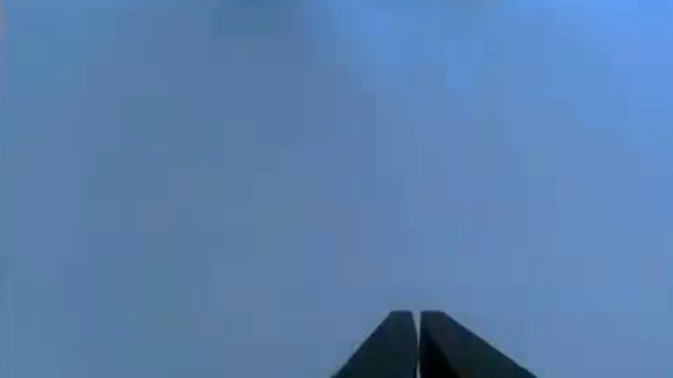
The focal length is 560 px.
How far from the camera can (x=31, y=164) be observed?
0.609 feet

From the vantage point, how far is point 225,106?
0.639ft

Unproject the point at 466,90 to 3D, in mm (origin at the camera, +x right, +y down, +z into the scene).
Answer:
(46, -34, 198)

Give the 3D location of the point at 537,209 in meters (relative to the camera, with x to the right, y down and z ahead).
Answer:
(0.065, 0.007, 0.177)

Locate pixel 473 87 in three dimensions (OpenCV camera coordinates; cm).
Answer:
(4.8, -3.6, 19.8)

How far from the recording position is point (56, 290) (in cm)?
16.7

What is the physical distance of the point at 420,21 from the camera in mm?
211

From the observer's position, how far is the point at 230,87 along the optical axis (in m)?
0.198

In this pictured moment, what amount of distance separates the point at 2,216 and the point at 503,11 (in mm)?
185

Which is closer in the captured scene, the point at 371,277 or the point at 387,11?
the point at 371,277

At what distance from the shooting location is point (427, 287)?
166mm

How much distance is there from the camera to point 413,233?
0.174 m

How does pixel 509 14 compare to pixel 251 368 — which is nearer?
pixel 251 368

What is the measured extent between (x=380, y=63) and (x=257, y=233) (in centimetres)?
7.6

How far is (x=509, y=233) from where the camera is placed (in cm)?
17.4

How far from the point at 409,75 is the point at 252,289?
0.093m

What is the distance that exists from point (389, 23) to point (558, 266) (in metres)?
0.106

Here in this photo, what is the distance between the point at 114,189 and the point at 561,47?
163mm

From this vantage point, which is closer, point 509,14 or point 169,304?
point 169,304

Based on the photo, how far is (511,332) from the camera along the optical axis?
0.159 m

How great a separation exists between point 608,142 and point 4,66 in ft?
0.686
